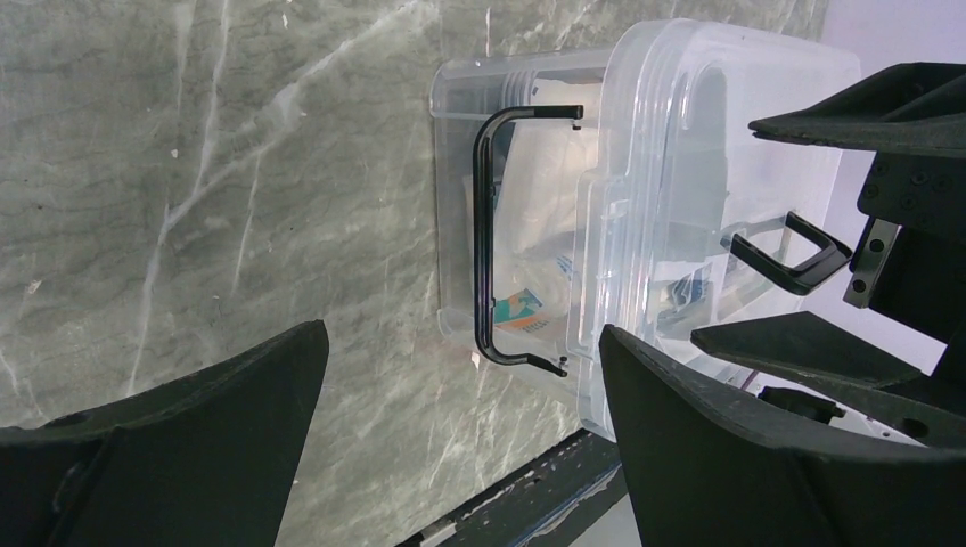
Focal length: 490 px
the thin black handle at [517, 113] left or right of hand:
right
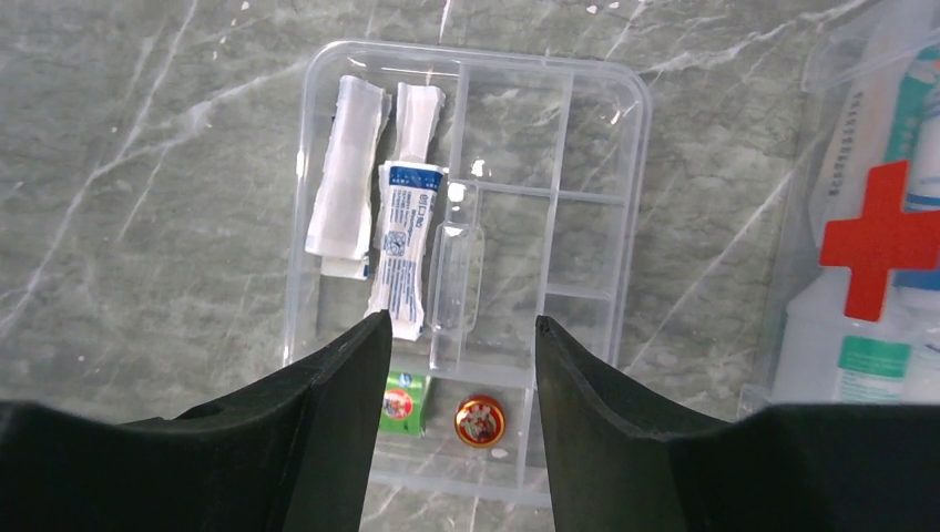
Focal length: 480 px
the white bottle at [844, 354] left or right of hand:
right
